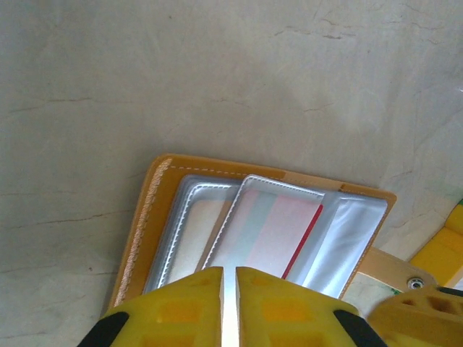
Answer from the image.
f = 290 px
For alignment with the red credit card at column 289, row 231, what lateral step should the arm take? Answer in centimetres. Right: 2.7 centimetres.
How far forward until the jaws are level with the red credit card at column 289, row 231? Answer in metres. 0.036 metres.
